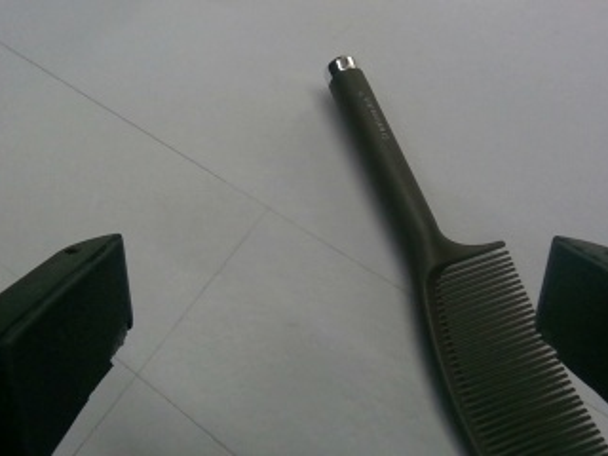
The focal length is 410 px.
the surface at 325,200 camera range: 202mm
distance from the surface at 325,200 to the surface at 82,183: 123mm
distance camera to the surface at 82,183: 204mm
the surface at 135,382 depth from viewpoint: 168mm
